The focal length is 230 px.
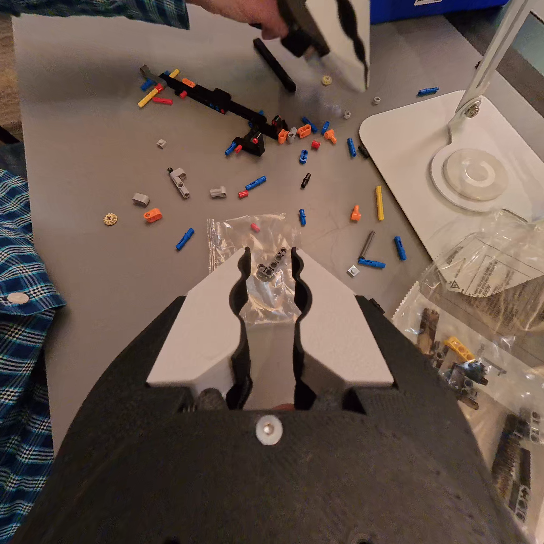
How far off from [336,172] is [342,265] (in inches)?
4.23

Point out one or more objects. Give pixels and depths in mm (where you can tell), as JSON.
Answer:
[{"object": "small dark-grey holed lego beam", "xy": [271, 264], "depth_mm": 210}, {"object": "clear plastic bag", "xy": [250, 235]}]

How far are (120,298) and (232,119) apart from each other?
233mm

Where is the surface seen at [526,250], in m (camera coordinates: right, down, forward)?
(0.240, -0.020, 0.215)

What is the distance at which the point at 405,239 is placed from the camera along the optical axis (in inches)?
8.87

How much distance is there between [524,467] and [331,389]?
22.3 centimetres

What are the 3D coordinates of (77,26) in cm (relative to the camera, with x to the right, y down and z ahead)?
(-27.3, -34.6, 32.1)

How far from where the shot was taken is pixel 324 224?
23.1cm

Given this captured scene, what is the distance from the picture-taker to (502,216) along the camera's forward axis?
22.5 cm

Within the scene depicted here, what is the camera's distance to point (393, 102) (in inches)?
10.93

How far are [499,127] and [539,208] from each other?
10.6 centimetres

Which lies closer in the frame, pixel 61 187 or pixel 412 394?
pixel 412 394

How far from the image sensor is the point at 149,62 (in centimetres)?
29.9

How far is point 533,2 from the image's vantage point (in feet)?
0.53

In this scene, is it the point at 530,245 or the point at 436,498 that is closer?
the point at 436,498

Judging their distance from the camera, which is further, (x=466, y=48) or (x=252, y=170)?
(x=466, y=48)

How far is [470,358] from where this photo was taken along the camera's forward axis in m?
0.19

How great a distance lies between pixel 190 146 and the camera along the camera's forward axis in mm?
260
